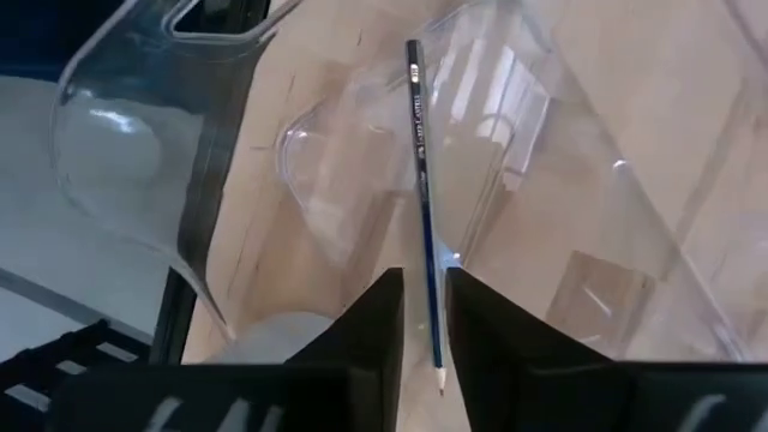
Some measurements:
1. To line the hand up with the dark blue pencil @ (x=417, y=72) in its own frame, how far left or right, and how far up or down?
0.002 m to the right, 0.054 m up
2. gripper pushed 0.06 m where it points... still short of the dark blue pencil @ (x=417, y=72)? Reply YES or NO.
YES
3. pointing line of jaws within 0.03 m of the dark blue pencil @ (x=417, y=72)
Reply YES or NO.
NO
